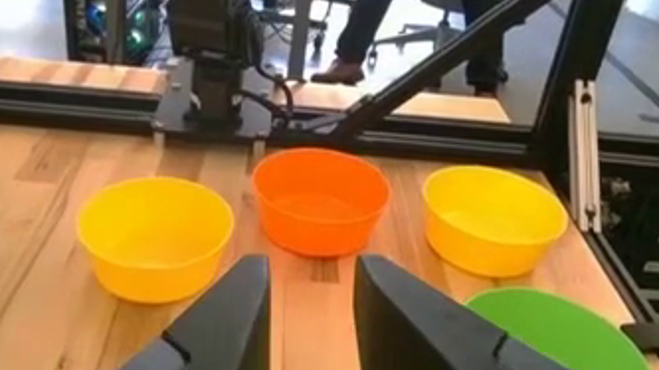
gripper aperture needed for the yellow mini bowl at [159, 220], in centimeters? 11.0 centimeters
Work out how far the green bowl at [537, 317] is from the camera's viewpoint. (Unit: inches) 17.6 inches
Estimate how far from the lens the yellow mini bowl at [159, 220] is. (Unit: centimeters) 54.0 centimeters
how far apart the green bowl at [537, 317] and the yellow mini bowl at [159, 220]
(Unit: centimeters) 30.0 centimeters
